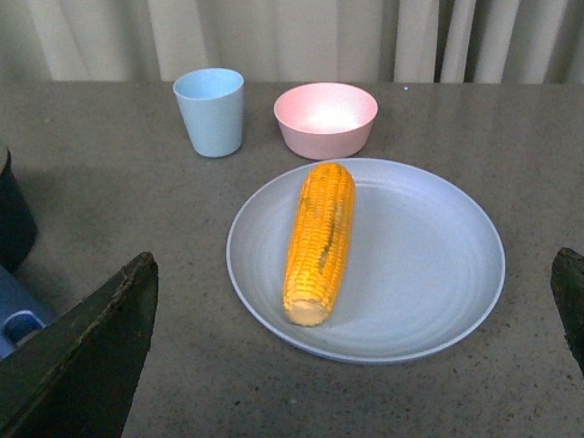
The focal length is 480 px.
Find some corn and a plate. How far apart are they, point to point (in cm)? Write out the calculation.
Corn: pixel (320, 241), depth ≈ 36.6 cm
Plate: pixel (424, 281), depth ≈ 38.9 cm
Gap in the image plane ≈ 9.3 cm
Depth gap = 38.9 - 36.6 = 2.3 cm
Straight-line distance = sqrt(gap in the image plane^2 + depth gap^2) = sqrt(9.3^2 + 2.3^2) = 9.6 cm
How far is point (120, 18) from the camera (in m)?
0.707
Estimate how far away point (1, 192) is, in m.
0.390
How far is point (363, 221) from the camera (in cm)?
44.9
